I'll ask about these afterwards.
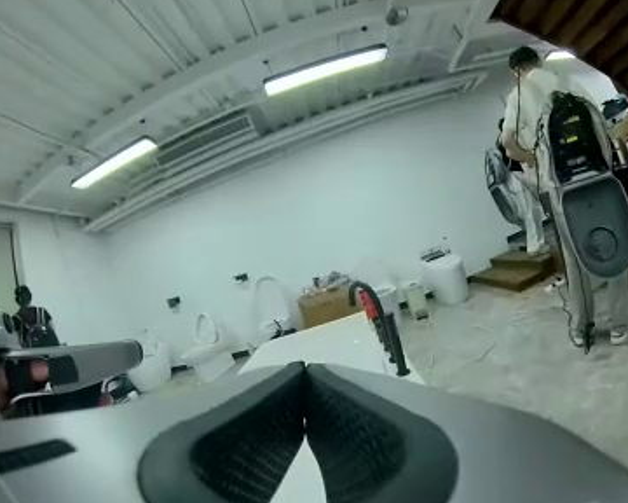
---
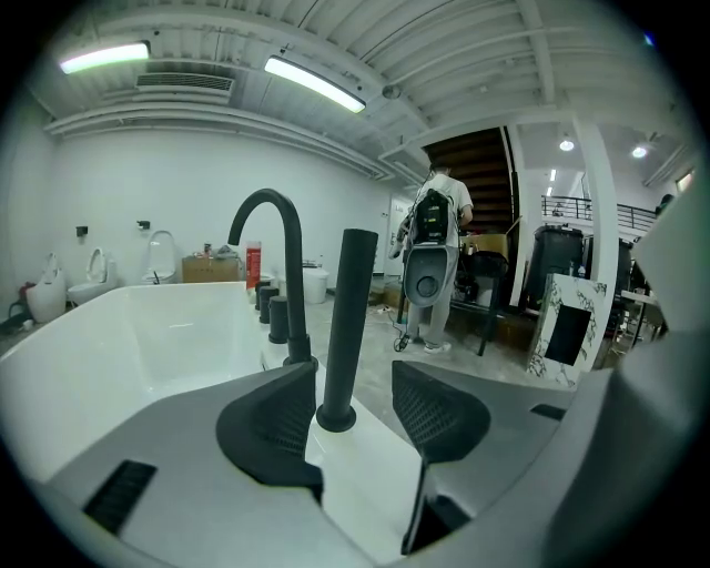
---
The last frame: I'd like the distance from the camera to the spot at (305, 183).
Approx. 3.44 metres
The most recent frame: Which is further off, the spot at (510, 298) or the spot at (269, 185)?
The spot at (269, 185)
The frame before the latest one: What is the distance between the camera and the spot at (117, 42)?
Approx. 1.82 metres
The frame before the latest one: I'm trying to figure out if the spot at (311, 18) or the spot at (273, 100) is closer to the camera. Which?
The spot at (311, 18)
